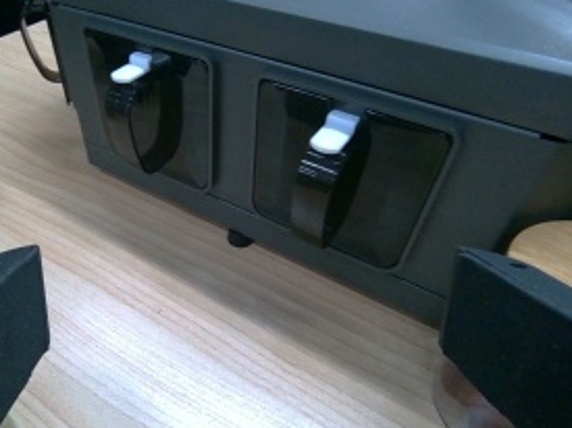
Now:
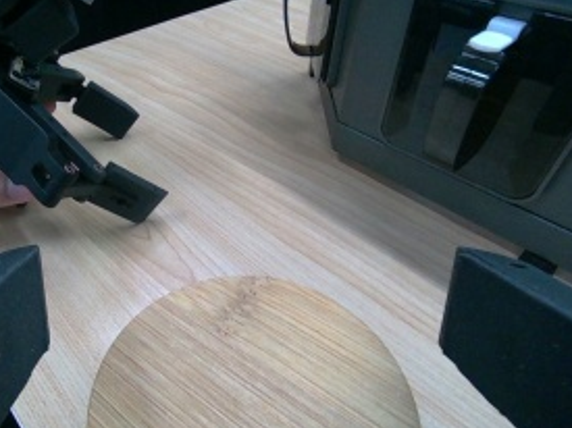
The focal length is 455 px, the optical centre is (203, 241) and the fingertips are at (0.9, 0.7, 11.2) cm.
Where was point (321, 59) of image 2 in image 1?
[66, 86]
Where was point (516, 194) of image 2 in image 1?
[202, 185]
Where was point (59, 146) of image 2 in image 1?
out of view
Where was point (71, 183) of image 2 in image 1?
out of view
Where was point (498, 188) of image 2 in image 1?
[190, 181]
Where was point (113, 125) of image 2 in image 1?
out of view
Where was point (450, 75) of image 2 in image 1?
[111, 101]
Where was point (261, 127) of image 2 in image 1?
[36, 149]
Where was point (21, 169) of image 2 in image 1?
out of view
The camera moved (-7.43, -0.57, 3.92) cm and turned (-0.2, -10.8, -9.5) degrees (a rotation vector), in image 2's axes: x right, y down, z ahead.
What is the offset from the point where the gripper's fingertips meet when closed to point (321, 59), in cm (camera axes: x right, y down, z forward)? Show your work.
In image 1: (66, 86)
Lens distortion: small
Corrected for the turn = (66, 86) rotated by (0.2, 10.8, 9.5) degrees = (181, 76)
Parallax in x = 181 - 321 = -140 px
Pixels from centre = 181 - 203 = -22 px
Depth = (focal length * move right - pixels from centre * move ahead) / parallax = (455 * (-7.43) - (-22) * 3.92) / (-140) = (-3380.65 - (-86.24)) / (-140) = -3294.41 / (-140) = 23.5 cm
Right of the camera = (x - centre x) * depth / focal length = (321 - 203) * 23.5 / 455 = 6.1 cm
Down from the camera = (y - centre y) * depth / focal length = (59 - 241) * 23.5 / 455 = -9.4 cm
Offset = (right, down, depth) - fingertips = (6.1, -9.4, 23.5) - (0.9, 0.7, 11.2) = (5.2, -10.1, 12.3) cm
Between the fingers? no
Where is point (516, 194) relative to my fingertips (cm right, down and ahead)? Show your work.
In image 1: (202, 185)
Lens distortion: small
Corrected for the turn = (202, 185) rotated by (0.2, 10.8, 9.5) degrees = (298, 190)
Parallax in x = 298 - 516 = -218 px
Pixels from centre = 298 - 203 = 95 px
Depth = (focal length * move right - pixels from centre * move ahead) / parallax = (455 * (-7.43) - 95 * 3.92) / (-218) = (-3380.65 - 372.4) / (-218) = -3753.05 / (-218) = 17.2 cm
Right of the camera ~ 12.0 cm
Down from the camera ~ -1.8 cm
Offset = (right, down, depth) - fingertips = (12.0, -1.8, 17.2) - (0.9, 0.7, 11.2) = (11.1, -2.5, 6.0) cm
Between the fingers? no
